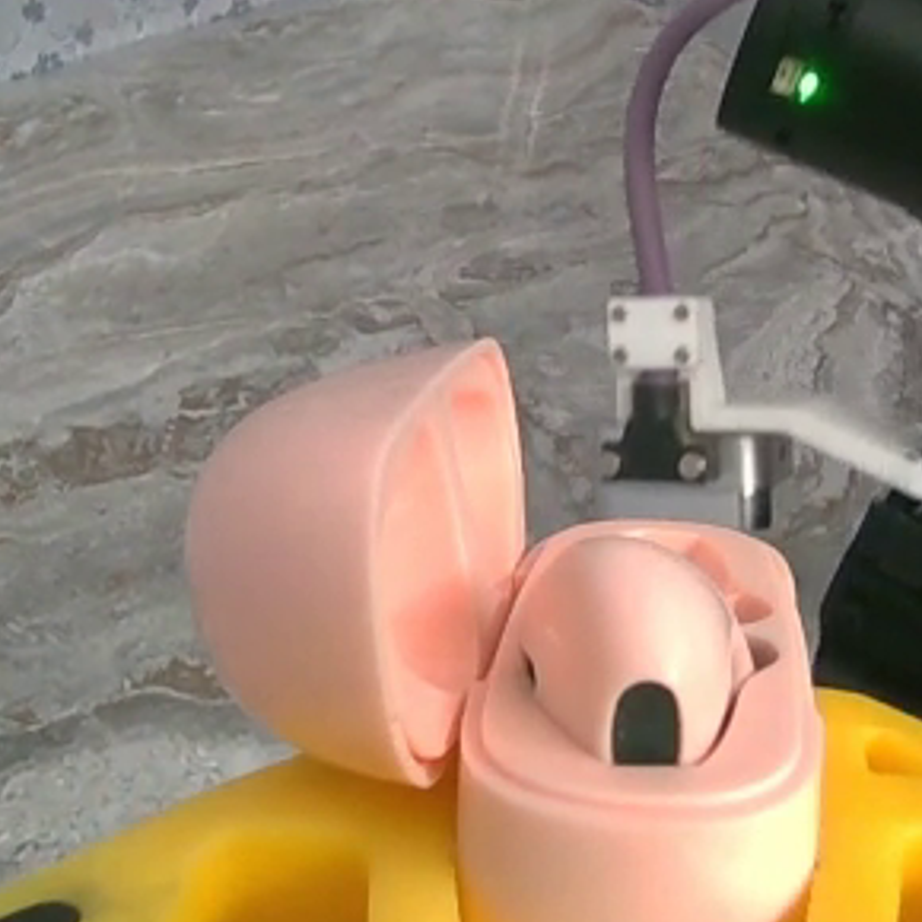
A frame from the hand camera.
| depth to the earbud | 5.9 cm |
| the earbud est. width | 1.2 cm |
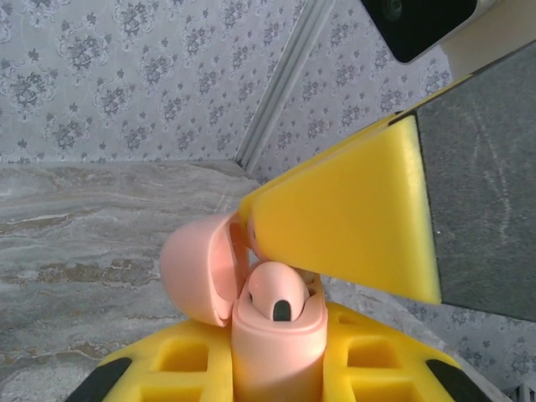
| depth to the earbud seen at 278,289 | 6.0 cm |
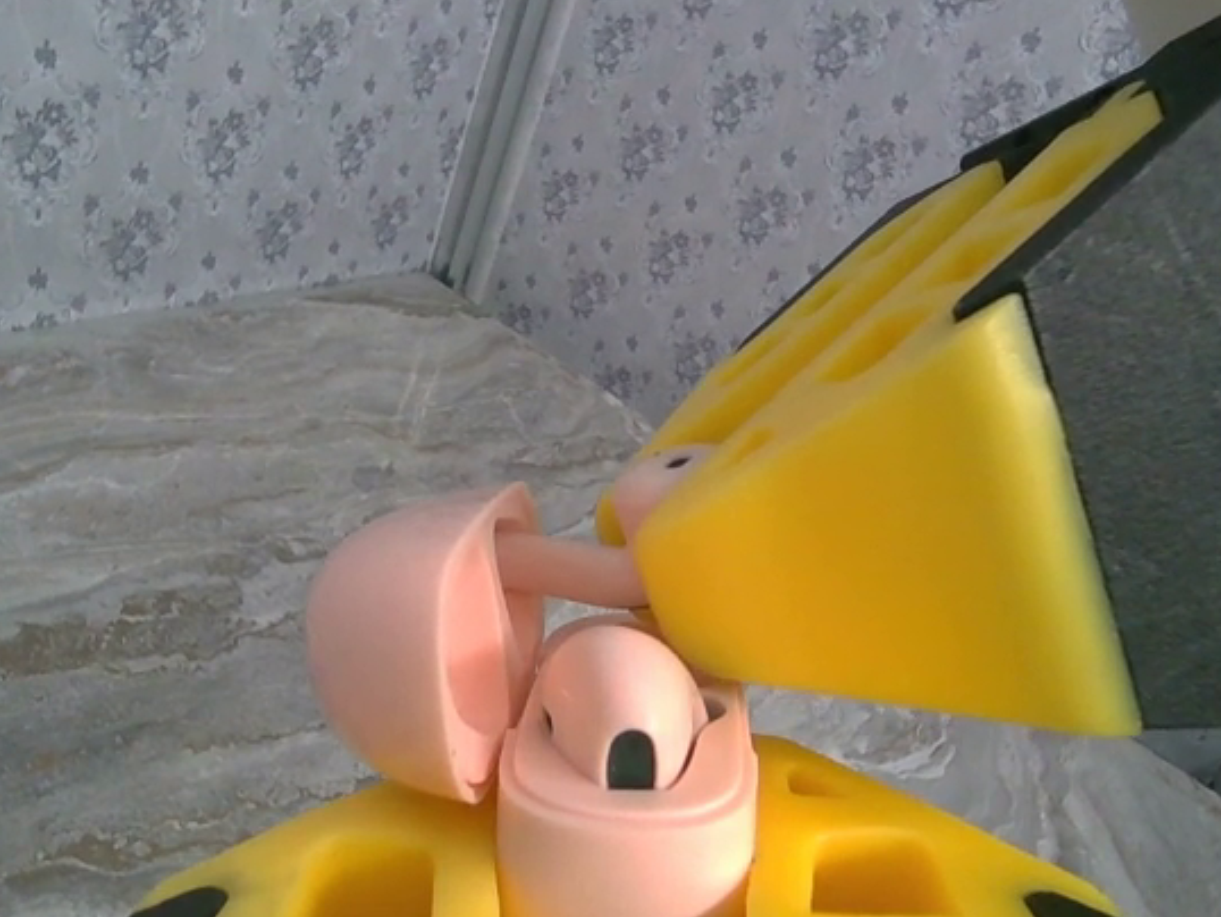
| depth to the earbud seen at 620,702 | 5.9 cm |
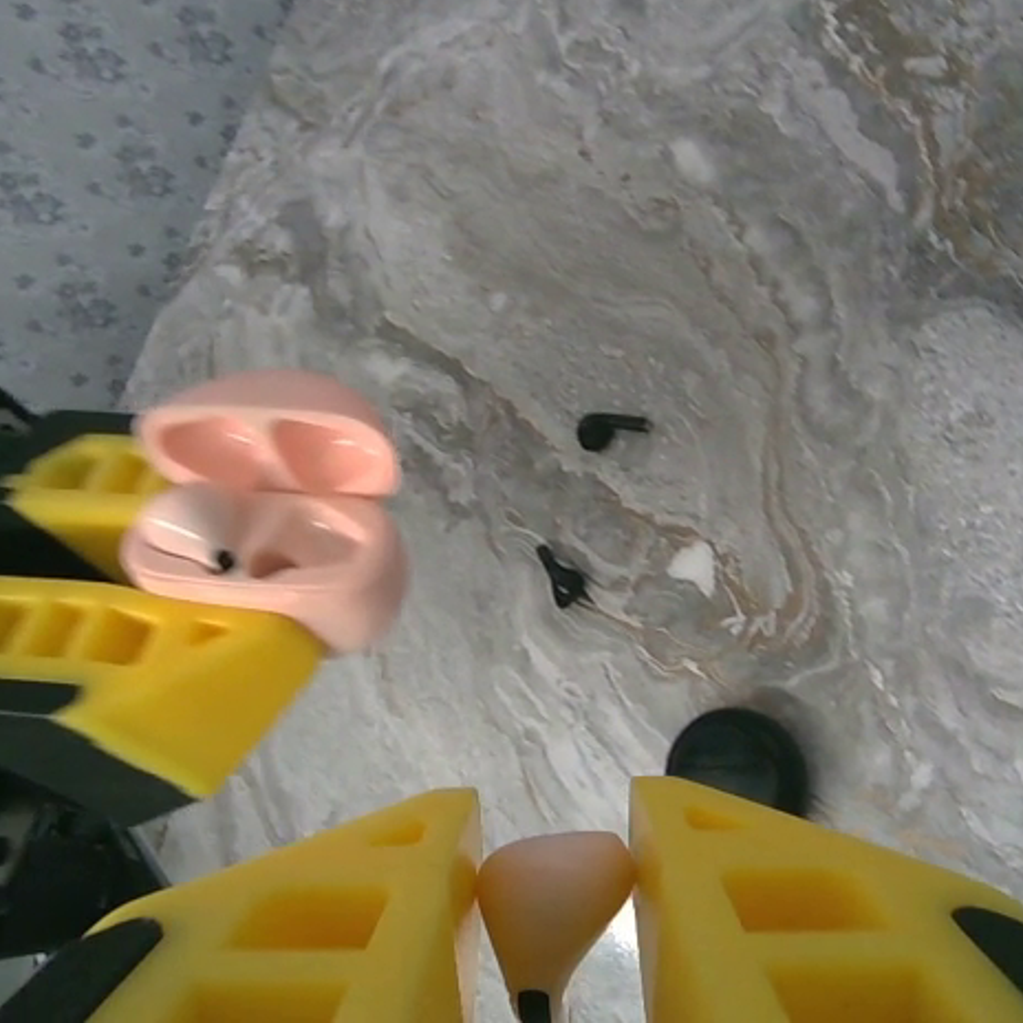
| depth to the tiny black earbud seen at 598,428 | 35.9 cm |
